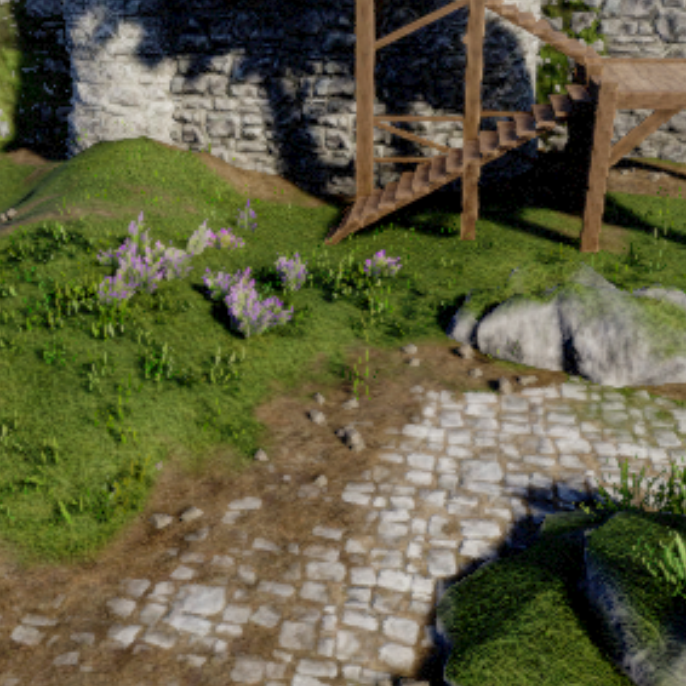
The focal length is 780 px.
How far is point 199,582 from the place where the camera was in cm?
817

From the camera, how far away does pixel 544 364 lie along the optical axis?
1220cm

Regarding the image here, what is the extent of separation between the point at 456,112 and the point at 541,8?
13.4 feet

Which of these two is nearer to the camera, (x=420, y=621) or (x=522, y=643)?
(x=522, y=643)

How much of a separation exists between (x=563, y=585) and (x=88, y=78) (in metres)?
16.9

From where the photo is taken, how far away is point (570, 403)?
11.4 meters

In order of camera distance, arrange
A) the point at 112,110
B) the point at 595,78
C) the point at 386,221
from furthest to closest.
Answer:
the point at 112,110 → the point at 386,221 → the point at 595,78

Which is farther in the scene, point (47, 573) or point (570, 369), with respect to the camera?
point (570, 369)

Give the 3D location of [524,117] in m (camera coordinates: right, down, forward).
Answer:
(3.73, -4.73, 16.21)

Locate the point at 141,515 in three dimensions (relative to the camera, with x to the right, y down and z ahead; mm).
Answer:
(-2426, 2030, 9221)

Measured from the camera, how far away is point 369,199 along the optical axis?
17.1 metres

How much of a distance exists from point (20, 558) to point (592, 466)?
6882mm

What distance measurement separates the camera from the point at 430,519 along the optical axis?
9.22m

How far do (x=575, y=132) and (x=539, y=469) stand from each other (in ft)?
35.7

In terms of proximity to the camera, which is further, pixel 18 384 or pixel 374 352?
pixel 374 352

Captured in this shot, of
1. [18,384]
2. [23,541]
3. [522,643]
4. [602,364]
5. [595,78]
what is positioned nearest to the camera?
[522,643]

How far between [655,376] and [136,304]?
811 centimetres

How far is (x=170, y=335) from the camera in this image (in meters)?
12.4

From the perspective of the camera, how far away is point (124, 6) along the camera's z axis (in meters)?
18.3

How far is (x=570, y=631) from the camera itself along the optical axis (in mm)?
7189

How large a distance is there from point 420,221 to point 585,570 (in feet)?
36.2

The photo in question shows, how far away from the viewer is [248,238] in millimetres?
16790

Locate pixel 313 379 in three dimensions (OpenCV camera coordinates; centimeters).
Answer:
(-49, 53, 1197)
